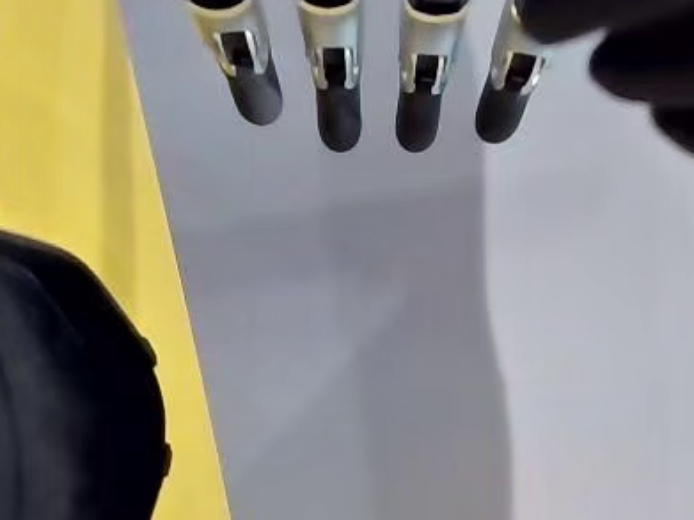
How far away does the point at x=689, y=208 sit from the point where this was shot? A rough figure will do. around 655 mm
Depth to the point at x=222, y=288, please. A rough figure will do. around 678 mm
Compute the norm of the vector from the point at x=398, y=330 to the point at x=565, y=199. A rough figure will do. around 250 mm
Check whether the distance from the camera to the point at x=393, y=119 is below 500 mm. no
Does the point at x=16, y=252 lie beyond 100 mm of the camera? yes
what is distance of the point at x=565, y=199 to the camera
A rough figure will do. around 657 mm
camera to the point at x=148, y=47 distance pls
A rough figure will do. around 666 mm
The point at x=148, y=47 from the point at x=689, y=208, distance? A rough figure will do. around 654 mm
